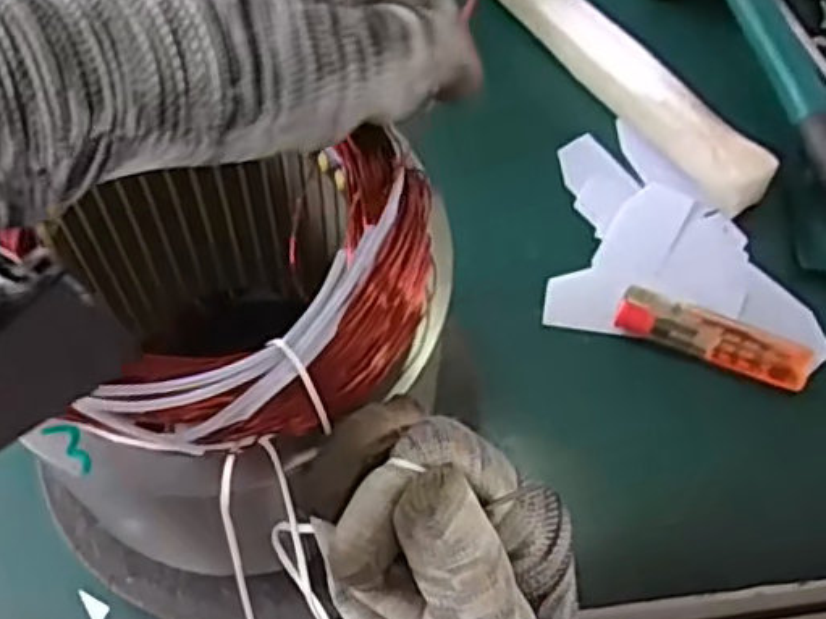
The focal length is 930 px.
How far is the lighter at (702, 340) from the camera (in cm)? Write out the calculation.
Endpoints: (618, 305), (811, 375)
Real span: about 9.3 cm
Span in the image = sqrt((811 - 618)^2 + (375 - 305)^2) = 205 px
Depth = focal length * real span / span in the image = 930 * 9.3 / 205 = 42.2 cm
